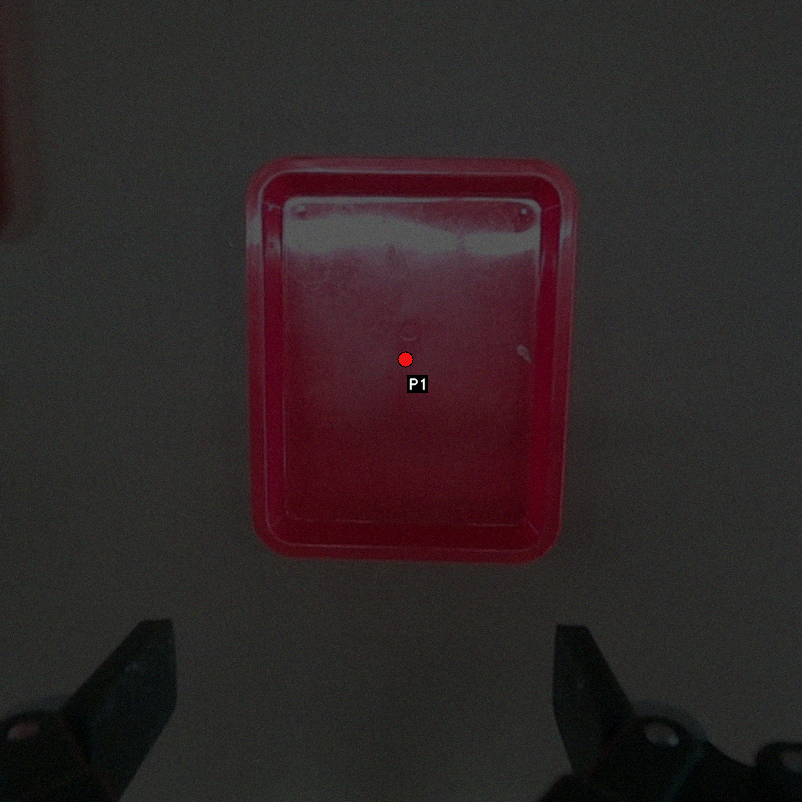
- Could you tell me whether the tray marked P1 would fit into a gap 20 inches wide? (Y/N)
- Y
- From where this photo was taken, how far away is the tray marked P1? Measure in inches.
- Approximately 22.2 inches.
